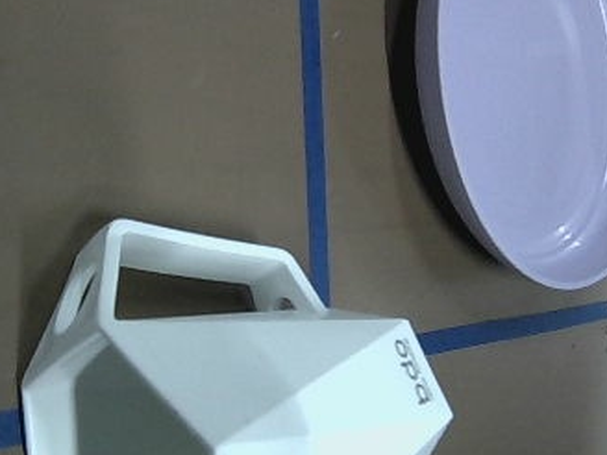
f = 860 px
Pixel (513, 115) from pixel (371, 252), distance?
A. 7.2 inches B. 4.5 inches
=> B
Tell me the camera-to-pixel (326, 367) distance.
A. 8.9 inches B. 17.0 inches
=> A
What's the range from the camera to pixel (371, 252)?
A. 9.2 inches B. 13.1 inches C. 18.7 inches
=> B
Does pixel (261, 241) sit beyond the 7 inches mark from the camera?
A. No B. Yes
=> B
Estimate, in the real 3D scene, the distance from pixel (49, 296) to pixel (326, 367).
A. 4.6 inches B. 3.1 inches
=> B
